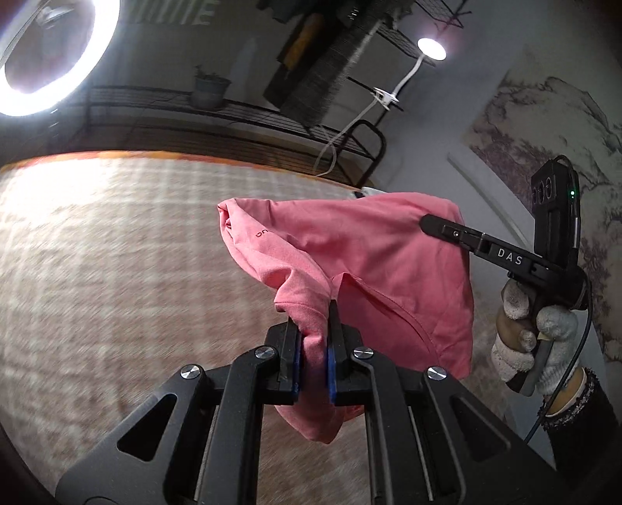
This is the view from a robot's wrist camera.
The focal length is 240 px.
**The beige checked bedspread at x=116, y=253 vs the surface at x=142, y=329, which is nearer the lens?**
The surface at x=142, y=329

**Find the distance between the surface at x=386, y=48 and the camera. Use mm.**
Around 1033 mm

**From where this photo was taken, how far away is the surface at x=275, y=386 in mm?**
Around 68 mm

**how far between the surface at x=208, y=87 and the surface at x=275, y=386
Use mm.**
Around 946 mm

